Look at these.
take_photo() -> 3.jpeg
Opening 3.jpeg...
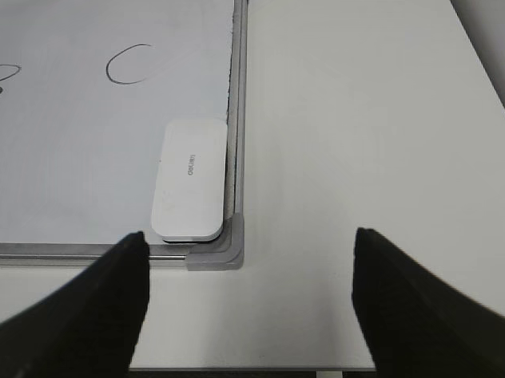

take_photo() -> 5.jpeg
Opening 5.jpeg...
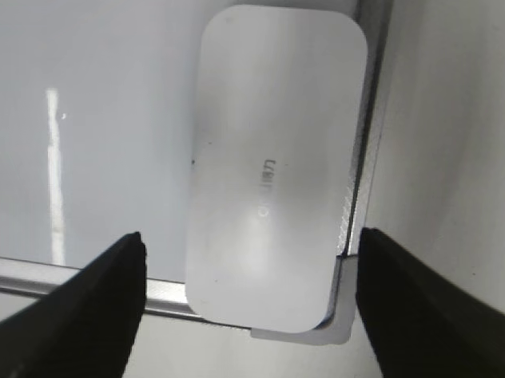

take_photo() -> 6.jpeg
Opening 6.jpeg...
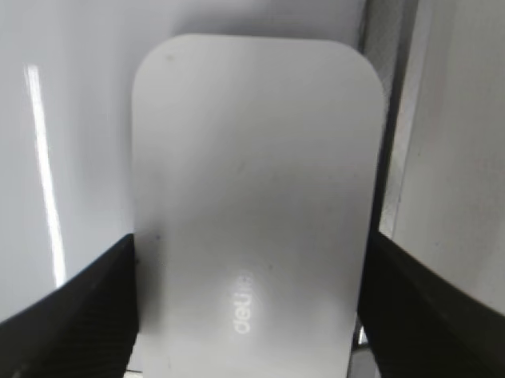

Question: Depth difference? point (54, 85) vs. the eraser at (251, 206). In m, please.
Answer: Around 0.031 m.

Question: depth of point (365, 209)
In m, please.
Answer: Around 0.101 m.

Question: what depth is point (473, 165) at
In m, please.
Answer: Around 0.132 m.

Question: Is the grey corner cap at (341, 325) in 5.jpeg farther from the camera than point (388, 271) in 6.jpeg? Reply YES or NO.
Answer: YES.

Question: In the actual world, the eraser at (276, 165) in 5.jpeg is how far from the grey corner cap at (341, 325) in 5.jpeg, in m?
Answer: Around 0.086 m.

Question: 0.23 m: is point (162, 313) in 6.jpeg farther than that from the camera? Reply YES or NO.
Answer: NO.

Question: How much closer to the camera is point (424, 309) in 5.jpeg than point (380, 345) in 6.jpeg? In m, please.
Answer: 0.023 m.

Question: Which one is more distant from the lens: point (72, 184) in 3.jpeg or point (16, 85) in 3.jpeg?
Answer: Point (16, 85) in 3.jpeg.

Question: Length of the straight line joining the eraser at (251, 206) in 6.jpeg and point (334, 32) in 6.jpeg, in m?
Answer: Around 0.058 m.

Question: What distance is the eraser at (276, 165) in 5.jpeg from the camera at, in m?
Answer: Around 0.164 m.

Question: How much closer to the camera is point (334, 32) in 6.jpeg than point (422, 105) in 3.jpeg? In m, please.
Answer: 0.318 m.

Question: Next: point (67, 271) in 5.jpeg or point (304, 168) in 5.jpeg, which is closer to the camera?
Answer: Point (304, 168) in 5.jpeg.

